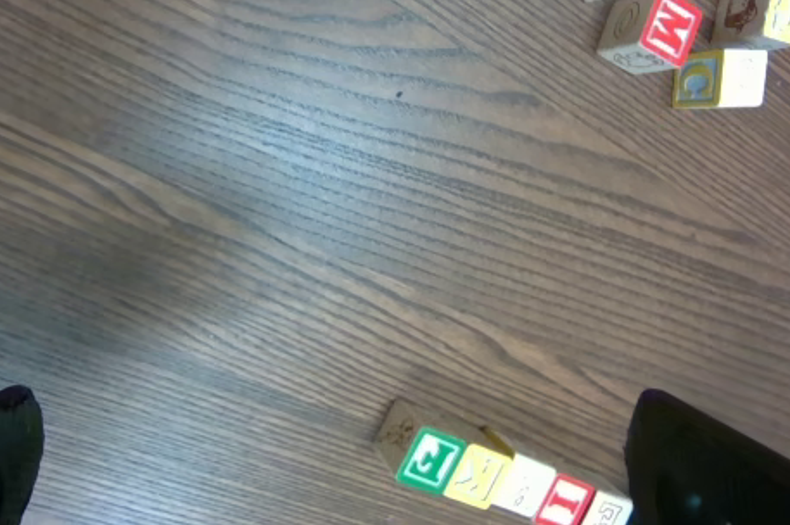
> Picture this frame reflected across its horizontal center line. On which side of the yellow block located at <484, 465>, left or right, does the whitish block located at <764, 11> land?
Right.
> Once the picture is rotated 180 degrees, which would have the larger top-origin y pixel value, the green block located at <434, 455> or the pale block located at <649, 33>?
The pale block.
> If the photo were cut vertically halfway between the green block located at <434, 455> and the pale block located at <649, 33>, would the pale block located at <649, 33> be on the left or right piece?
Right.
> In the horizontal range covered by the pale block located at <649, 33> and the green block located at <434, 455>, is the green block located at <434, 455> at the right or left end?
Left.
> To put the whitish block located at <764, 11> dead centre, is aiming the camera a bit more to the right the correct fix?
Yes.
